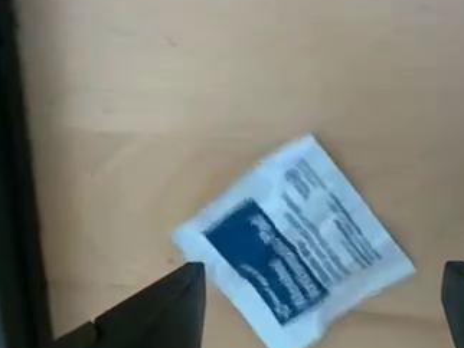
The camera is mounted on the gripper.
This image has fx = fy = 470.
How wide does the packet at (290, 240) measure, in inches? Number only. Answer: 1.8
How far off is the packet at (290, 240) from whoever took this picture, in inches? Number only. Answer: 4.9
